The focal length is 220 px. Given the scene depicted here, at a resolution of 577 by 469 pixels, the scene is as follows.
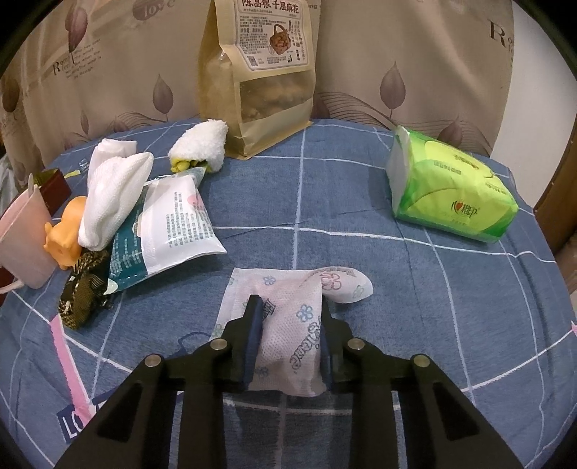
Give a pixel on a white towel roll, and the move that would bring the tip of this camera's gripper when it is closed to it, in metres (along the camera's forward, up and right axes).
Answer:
(114, 201), offset (-0.015, 0.065, -0.117)

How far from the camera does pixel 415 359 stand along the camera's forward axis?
6.2 cm

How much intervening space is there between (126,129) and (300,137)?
422 mm

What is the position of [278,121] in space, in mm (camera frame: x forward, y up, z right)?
(258, 161, -11)

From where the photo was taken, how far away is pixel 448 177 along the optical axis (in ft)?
0.463

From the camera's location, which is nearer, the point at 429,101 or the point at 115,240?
the point at 115,240

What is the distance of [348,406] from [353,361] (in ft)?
0.168

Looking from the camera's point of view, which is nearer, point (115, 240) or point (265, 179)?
point (115, 240)

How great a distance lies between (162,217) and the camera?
0.136 metres

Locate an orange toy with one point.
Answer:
(67,231)

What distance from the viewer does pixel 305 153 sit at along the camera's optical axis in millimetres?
257

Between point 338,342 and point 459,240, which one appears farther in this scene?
point 459,240

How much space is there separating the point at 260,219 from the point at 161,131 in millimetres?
319

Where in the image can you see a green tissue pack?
(451, 191)

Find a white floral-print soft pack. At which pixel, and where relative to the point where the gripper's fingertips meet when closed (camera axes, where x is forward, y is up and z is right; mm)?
(292, 325), offset (-39, 2, 1)

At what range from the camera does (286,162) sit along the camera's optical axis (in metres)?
0.242

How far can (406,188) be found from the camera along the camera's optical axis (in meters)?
0.159

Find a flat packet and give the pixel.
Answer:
[173,224]

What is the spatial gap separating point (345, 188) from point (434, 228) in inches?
3.87

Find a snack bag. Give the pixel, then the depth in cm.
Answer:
[260,72], 19.0 cm

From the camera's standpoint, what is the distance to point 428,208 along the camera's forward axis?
0.162m

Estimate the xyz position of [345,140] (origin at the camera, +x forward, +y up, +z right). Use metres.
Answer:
(0.289, 0.150, 0.084)

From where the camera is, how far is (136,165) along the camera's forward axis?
0.122 metres
